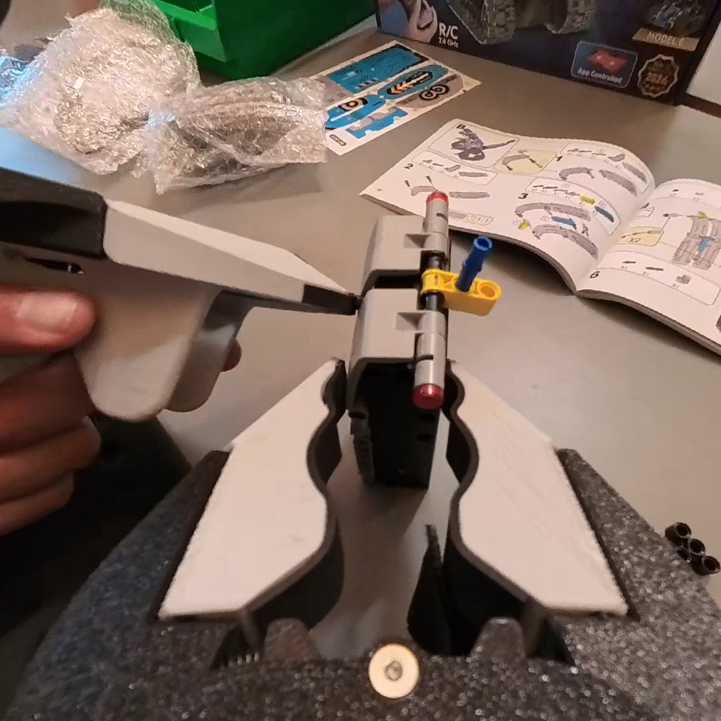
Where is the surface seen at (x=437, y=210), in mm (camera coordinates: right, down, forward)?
(27, -49, 144)

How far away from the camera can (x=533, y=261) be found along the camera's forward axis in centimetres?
28.0

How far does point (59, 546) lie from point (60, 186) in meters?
0.150

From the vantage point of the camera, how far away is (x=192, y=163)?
0.335 metres

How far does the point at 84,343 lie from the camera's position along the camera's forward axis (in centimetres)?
12.7

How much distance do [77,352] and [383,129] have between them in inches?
13.62

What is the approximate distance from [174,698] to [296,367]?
208 millimetres

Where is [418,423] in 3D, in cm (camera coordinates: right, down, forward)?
(2.1, 2.3, 14.1)

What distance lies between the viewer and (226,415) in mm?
238

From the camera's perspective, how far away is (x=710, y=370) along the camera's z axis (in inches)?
8.42

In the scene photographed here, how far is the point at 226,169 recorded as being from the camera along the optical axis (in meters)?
0.348

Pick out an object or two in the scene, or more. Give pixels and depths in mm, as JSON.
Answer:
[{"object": "yellow connector", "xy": [473, 302], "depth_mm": 127}, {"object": "sticker sheet", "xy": [386, 93], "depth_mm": 425}, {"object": "grey table", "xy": [600, 420], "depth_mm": 206}, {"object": "brick assembly", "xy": [389, 329], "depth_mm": 120}, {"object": "open instruction booklet", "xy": [654, 254], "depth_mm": 251}]

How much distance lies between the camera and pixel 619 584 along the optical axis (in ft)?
0.190

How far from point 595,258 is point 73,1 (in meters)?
0.746

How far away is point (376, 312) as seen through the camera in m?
0.124
